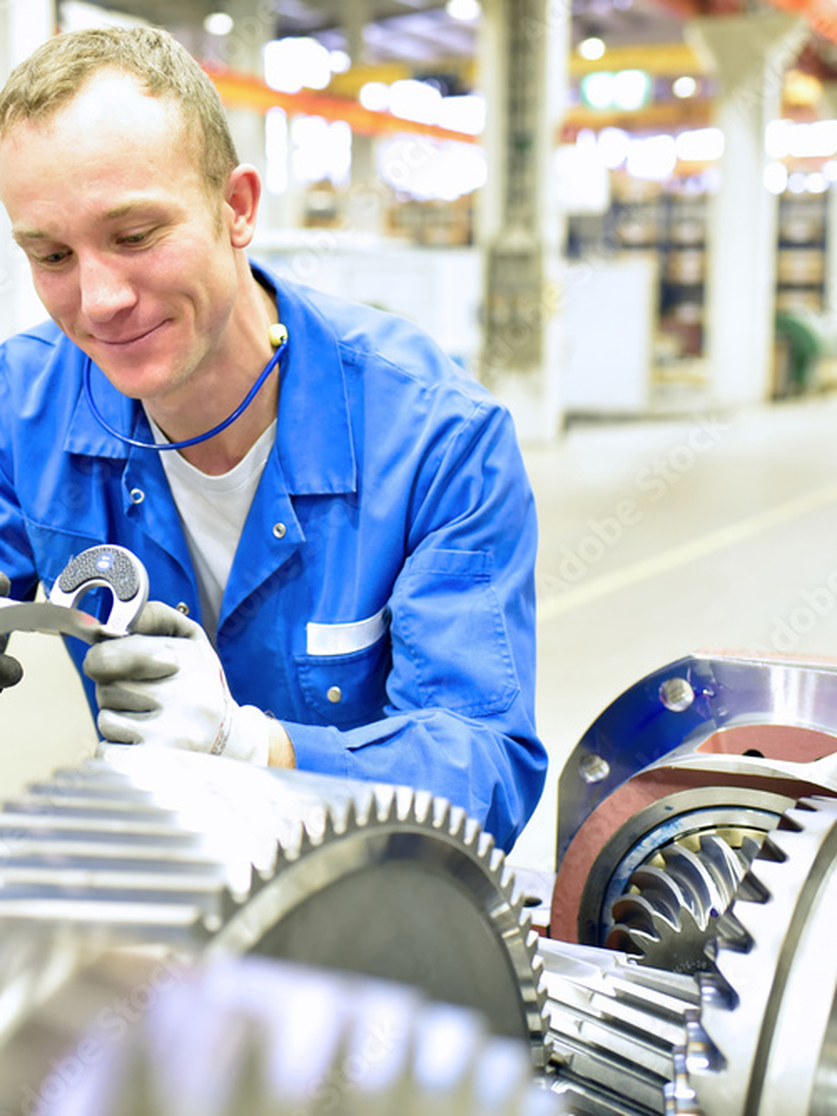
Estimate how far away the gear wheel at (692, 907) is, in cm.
117.8
